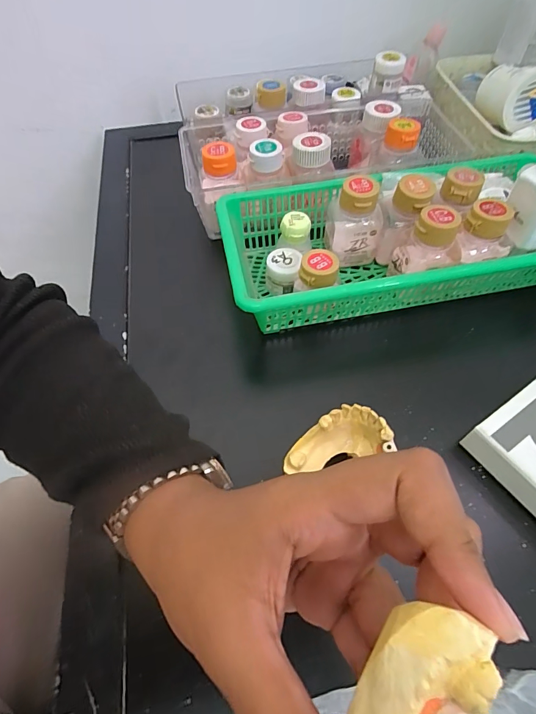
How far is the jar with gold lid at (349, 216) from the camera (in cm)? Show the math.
Edges: (360, 175), (349, 267)
Physical size: about 7.8 cm
Size in the image = sqrt((360 - 349)^2 + (267 - 175)^2) = 93 px
Focal length: about 380 px
Distance = focal length * physical size / size in the image = 380 * 7.8 / 93 = 31.9 cm
